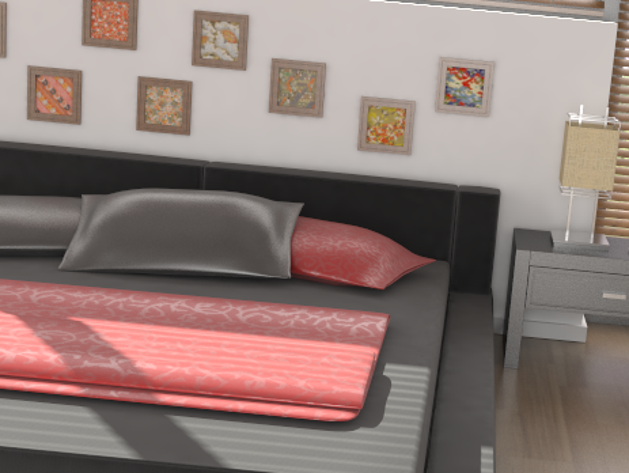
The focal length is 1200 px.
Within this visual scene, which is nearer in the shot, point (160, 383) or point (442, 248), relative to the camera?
point (160, 383)

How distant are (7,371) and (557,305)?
6.59 ft

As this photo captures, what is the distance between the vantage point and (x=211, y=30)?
14.8 ft

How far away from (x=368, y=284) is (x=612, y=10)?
5.37 ft

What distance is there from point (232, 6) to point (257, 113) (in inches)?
15.6

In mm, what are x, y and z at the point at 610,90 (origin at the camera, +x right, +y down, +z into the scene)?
(1150, -570, 4610)

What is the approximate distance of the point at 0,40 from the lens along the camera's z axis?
4618 millimetres

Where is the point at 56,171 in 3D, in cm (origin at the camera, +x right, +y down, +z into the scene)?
(-92, -23, 450)

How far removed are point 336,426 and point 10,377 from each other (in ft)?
2.42

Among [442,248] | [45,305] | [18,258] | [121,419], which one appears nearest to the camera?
[121,419]

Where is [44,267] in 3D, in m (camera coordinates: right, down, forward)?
(-0.83, 0.10, 3.86)

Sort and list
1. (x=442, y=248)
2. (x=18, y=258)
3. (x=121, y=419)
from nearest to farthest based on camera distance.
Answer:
(x=121, y=419), (x=18, y=258), (x=442, y=248)

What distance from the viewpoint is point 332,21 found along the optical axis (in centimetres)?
444

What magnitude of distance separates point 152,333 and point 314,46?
1.75 metres

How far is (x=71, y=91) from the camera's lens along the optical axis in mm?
4626

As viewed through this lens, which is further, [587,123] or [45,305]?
[587,123]

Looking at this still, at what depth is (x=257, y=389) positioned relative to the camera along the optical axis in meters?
2.71

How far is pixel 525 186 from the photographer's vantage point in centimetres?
445

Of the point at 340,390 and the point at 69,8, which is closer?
the point at 340,390

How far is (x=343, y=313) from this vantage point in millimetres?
3361

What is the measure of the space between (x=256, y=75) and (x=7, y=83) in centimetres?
93

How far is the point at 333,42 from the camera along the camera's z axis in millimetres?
4455

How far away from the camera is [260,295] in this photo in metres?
3.68
